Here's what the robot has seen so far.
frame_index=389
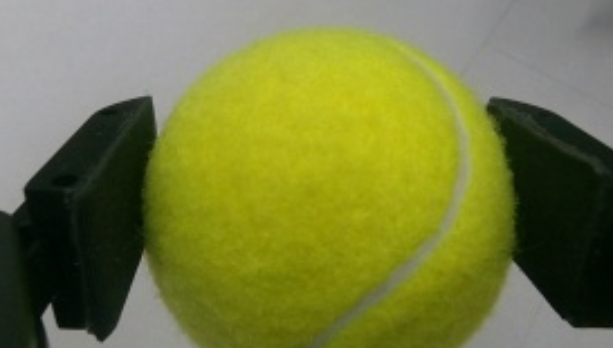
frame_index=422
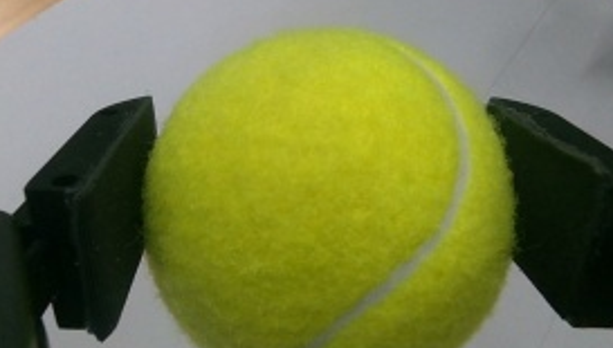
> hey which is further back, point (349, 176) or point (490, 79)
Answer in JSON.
{"value": "point (490, 79)"}
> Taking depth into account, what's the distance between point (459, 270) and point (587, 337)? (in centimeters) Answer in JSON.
{"value_cm": 21}
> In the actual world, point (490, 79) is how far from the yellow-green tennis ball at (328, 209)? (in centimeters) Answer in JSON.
{"value_cm": 30}
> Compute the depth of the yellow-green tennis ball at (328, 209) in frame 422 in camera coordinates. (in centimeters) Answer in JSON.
{"value_cm": 8}
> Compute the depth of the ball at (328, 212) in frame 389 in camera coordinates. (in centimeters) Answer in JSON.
{"value_cm": 8}
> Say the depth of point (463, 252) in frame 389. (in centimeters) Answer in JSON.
{"value_cm": 8}
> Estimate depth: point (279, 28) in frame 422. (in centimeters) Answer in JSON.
{"value_cm": 36}
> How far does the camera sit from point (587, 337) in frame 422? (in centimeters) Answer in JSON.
{"value_cm": 24}
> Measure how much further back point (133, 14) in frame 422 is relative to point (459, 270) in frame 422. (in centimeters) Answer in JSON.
{"value_cm": 28}
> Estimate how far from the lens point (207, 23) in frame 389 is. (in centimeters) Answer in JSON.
{"value_cm": 31}
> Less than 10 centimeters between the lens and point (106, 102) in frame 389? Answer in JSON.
{"value": false}
